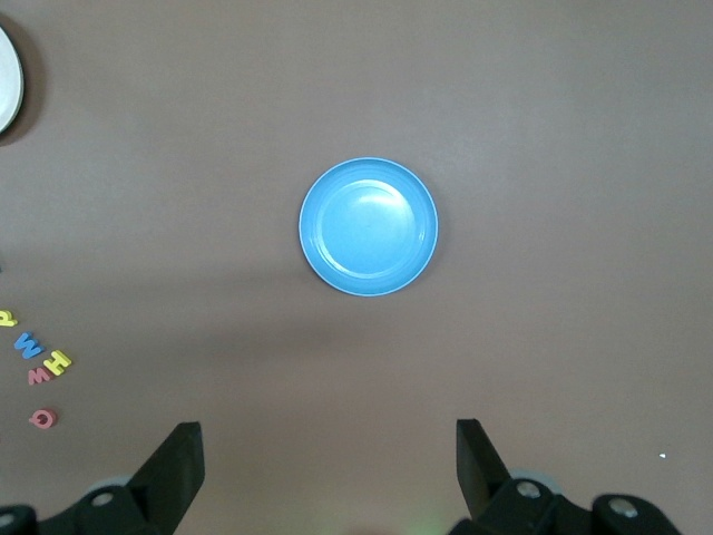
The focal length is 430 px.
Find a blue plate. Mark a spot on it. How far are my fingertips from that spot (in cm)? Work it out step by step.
Where the fingertips would meet: pixel (330, 426), depth ≈ 16.4 cm
Blue plate: pixel (368, 216), depth ≈ 62.8 cm
Forward = object depth − fingertip depth = 62.8 − 16.4 = 46.4 cm
Right of the fingertips ≈ 2.5 cm
Down from the fingertips ≈ -13.6 cm
Distance = √(forward² + right² + down²) = √(46.4² + 2.5² + (-13.6)²) = 48.4 cm
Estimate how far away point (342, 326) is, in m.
0.661
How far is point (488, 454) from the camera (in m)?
0.123
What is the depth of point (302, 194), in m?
0.634
